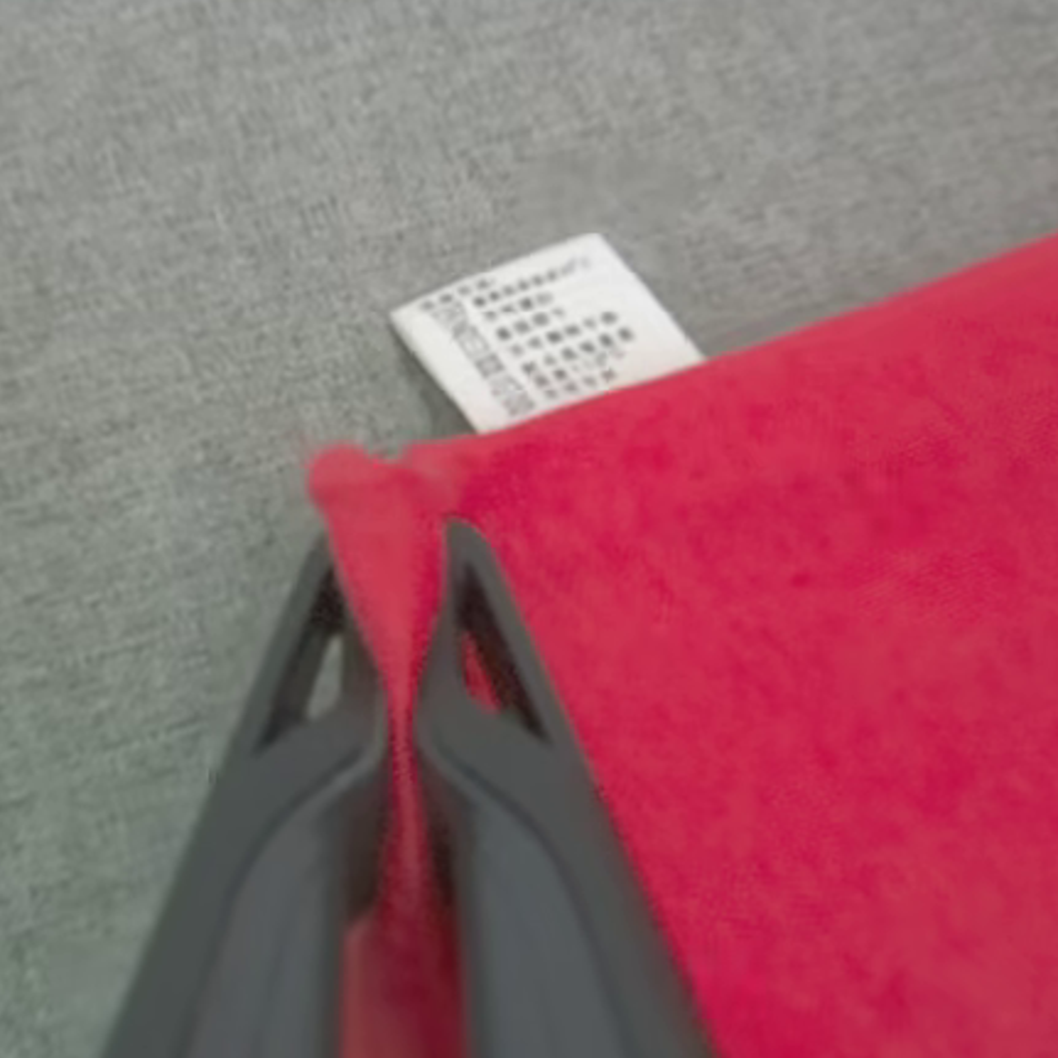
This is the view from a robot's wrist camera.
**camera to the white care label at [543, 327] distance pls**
13.0 cm

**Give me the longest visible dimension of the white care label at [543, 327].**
2.7 cm

